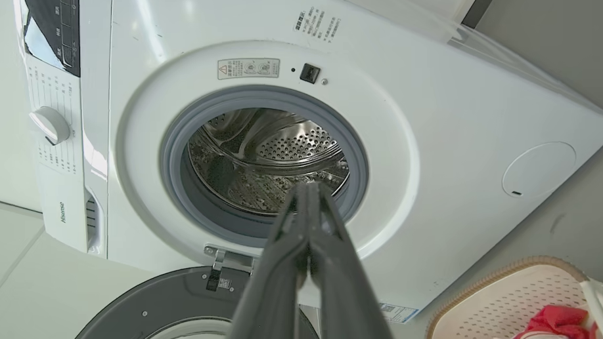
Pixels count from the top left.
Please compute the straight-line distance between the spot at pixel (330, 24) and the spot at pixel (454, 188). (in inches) My estimate is 13.3 inches.
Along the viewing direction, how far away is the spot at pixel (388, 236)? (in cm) Estimated at 61.2 centimeters.
